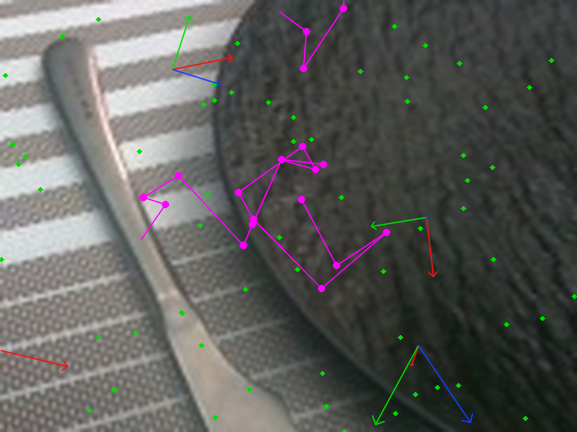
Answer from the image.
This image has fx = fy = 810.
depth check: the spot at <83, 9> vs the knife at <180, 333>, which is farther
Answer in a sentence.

Between the spot at <83, 9> and the knife at <180, 333>, the object deeper in the scene is the spot at <83, 9>.

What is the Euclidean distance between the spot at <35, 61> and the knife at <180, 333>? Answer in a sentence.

The segment joining the spot at <35, 61> and the knife at <180, 333> has a length of 11.2 centimetres.

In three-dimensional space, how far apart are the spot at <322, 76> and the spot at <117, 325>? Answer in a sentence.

Measured in 3D, the distance from the spot at <322, 76> to the spot at <117, 325> is 10.5 centimetres.

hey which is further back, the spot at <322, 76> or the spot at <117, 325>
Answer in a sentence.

In this photo, of the spot at <322, 76> and the spot at <117, 325>, the more distant one is the spot at <322, 76>.

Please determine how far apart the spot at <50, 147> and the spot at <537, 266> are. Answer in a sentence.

A straight line from the spot at <50, 147> to the spot at <537, 266> would be 14.5 centimetres long.

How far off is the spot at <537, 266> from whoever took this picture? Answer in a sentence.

In this image, the depth of the spot at <537, 266> is roughly 24.4 centimetres.

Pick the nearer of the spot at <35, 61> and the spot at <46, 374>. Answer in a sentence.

Depth-wise, of the spot at <35, 61> and the spot at <46, 374>, the nearer is the spot at <46, 374>.

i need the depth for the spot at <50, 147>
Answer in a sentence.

The spot at <50, 147> lies at roughly 24.4 centimetres from the camera.

